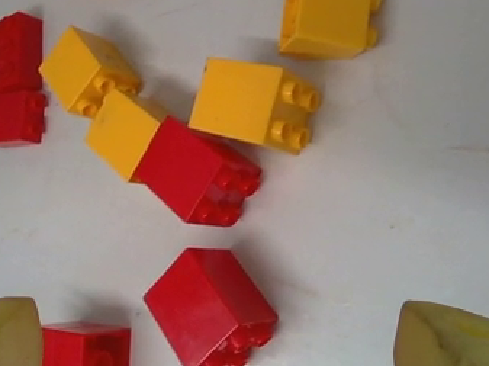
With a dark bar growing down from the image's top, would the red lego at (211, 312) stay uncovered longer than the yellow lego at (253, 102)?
yes
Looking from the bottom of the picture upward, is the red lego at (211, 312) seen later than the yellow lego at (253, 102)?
no
